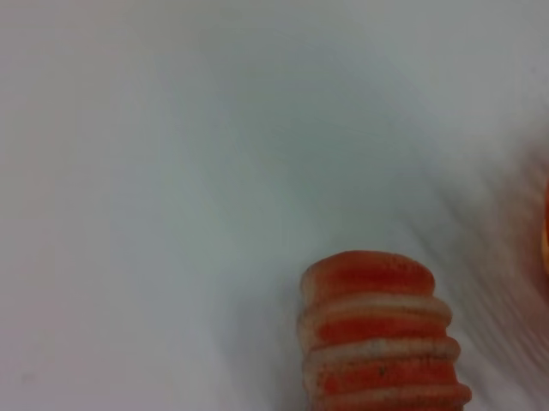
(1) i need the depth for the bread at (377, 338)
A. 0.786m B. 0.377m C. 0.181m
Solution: C. 0.181m
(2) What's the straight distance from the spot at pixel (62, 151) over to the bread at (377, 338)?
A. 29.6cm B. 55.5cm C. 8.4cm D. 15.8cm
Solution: D. 15.8cm
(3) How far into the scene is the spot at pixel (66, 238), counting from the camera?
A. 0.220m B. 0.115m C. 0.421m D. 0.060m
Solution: A. 0.220m
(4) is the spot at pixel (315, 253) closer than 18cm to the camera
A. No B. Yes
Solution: A. No
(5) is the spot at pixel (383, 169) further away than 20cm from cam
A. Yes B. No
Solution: A. Yes
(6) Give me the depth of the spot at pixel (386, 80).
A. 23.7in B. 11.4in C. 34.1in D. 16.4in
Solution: B. 11.4in
